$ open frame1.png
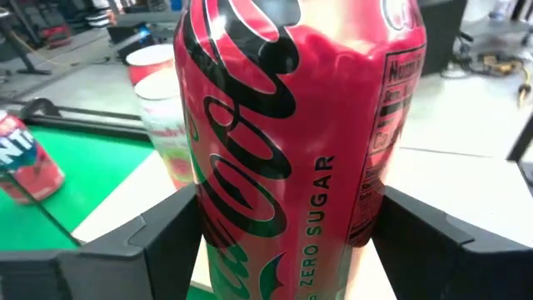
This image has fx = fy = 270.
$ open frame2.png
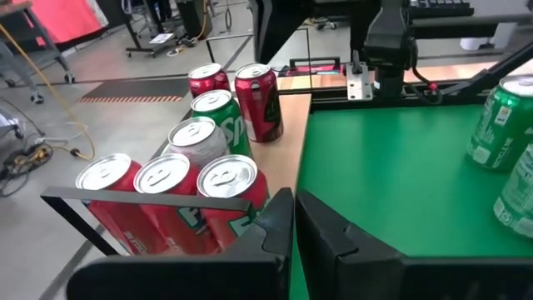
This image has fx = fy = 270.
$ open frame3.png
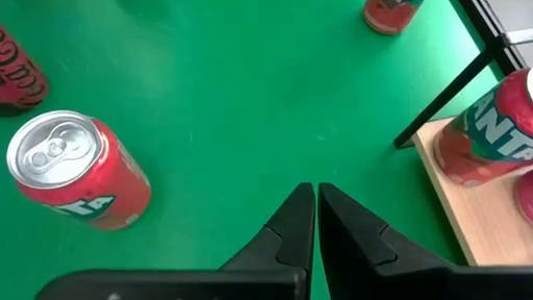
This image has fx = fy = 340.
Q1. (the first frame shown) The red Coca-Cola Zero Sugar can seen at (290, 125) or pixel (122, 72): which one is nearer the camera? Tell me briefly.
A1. The nearer one is the red Coca-Cola Zero Sugar can seen at (290, 125).

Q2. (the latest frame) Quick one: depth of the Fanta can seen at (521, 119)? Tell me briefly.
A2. The camera is 21.8cm from the Fanta can seen at (521, 119).

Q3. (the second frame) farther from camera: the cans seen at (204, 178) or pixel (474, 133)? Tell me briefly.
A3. It would be pixel (474, 133).

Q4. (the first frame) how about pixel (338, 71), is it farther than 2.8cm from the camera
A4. Yep

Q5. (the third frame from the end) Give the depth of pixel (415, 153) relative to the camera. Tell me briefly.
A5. Pixel (415, 153) sits about 28.9cm away.

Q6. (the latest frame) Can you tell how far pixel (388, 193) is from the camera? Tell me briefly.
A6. Approximately 35.5cm.

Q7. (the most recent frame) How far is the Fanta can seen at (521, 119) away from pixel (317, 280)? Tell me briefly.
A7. About 21.7cm apart.

